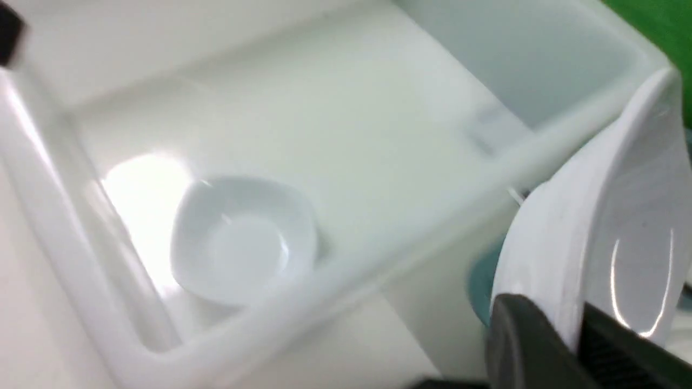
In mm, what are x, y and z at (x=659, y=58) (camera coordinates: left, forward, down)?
(-272, 441, -131)

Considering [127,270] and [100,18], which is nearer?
[127,270]

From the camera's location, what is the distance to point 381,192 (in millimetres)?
509

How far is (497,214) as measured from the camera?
500 millimetres

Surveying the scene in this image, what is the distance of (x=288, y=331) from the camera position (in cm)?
28.1

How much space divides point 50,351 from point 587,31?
554mm

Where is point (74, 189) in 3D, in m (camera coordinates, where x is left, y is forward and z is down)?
(0.190, 0.332, -0.010)

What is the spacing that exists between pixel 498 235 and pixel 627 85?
7.16 inches

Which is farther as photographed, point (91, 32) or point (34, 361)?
point (91, 32)

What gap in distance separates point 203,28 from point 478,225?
383mm

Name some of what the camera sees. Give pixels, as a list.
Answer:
- dish [611,215]

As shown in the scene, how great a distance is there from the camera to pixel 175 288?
1.417ft

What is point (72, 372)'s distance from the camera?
15.02 inches

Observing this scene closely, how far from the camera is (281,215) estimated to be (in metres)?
0.484

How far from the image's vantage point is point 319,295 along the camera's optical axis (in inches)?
11.39

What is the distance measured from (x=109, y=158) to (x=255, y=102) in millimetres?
164

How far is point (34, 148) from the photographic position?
32.7 cm
